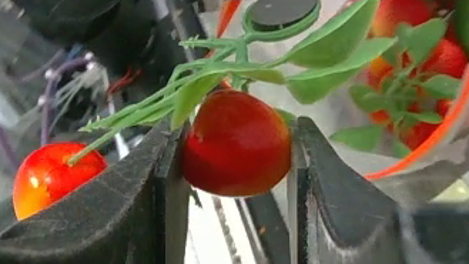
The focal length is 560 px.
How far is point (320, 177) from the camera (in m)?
0.096
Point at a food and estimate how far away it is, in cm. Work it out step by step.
Pixel: (235, 154)
Endpoints: (219, 194), (260, 102)
Size in pixels = √((260 - 219)² + (194 - 102)²) = 101 px
True size ≈ 2.3 cm
Distance from the camera = focal length · true size / size in pixels = 560 · 2.3 / 101 = 12.8 cm
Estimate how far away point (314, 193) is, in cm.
9.0
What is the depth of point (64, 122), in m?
0.567
